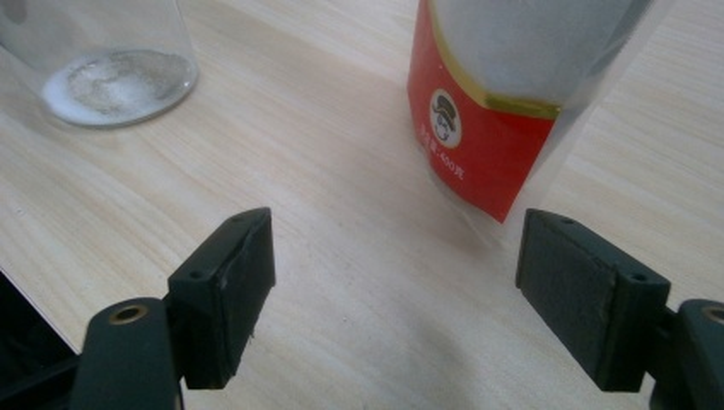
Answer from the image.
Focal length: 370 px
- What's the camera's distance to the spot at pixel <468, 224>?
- 165 millimetres
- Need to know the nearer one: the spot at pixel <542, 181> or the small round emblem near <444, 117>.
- the small round emblem near <444, 117>
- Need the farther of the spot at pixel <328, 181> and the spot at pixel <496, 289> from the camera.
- the spot at pixel <328, 181>
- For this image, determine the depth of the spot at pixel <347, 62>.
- 230 millimetres
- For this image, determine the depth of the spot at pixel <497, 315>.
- 141 millimetres
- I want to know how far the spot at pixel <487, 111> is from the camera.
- 122 millimetres
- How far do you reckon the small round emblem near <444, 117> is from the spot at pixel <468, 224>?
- 50 millimetres
